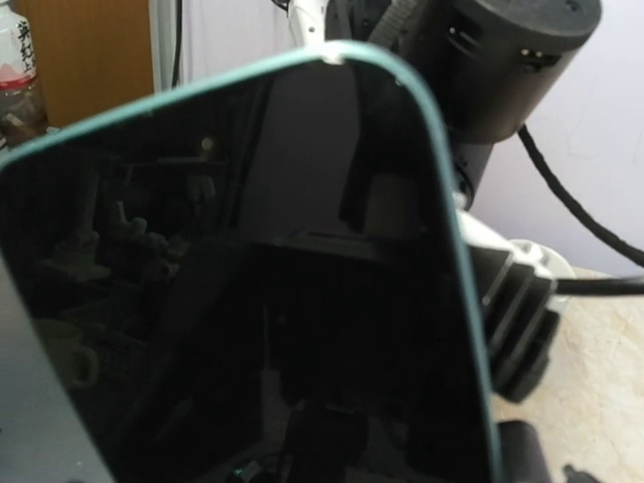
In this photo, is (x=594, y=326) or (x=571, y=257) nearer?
(x=594, y=326)

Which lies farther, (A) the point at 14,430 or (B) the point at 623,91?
(B) the point at 623,91

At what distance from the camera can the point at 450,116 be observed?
173mm

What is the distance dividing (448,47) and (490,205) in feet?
1.804

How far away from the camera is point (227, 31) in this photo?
0.558 m

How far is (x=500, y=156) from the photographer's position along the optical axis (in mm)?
619

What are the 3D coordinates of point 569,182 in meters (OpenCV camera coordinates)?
(0.323, -0.076, 0.616)

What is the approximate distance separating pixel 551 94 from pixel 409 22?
47.6 centimetres

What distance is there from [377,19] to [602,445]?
0.429m

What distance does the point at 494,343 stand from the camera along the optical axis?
0.286 ft

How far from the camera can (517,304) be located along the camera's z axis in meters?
0.087

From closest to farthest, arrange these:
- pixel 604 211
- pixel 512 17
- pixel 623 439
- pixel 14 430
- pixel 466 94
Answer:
pixel 512 17 → pixel 466 94 → pixel 14 430 → pixel 623 439 → pixel 604 211

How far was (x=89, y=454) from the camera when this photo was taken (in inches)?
15.21

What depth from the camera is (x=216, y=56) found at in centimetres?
58.1

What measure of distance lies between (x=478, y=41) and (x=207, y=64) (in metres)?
0.504

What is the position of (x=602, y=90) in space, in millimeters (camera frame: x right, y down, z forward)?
(328, -175, 533)

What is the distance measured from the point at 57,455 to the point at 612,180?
0.680 meters

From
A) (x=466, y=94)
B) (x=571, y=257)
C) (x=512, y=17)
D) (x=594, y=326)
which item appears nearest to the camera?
(x=512, y=17)

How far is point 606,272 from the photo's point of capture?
2.239ft

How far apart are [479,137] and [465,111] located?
1.5 cm

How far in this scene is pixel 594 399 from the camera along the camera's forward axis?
0.468 m

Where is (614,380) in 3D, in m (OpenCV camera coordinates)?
(0.314, 0.147, 0.486)

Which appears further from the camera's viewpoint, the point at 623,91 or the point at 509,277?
the point at 623,91
